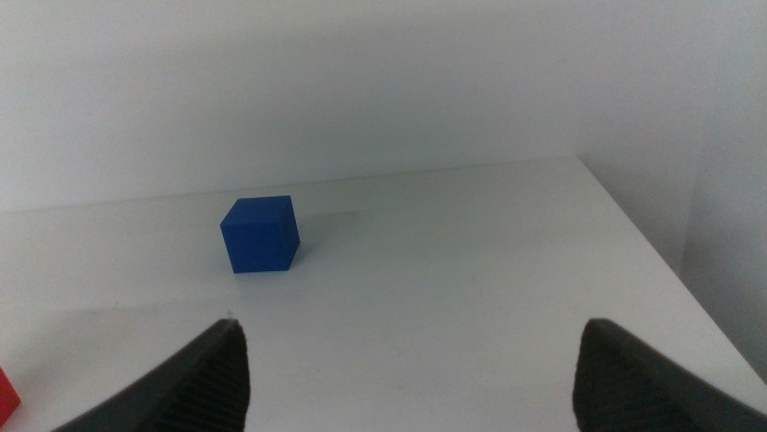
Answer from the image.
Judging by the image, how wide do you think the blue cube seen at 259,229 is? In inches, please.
3 in
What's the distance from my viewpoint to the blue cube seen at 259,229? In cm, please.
46 cm
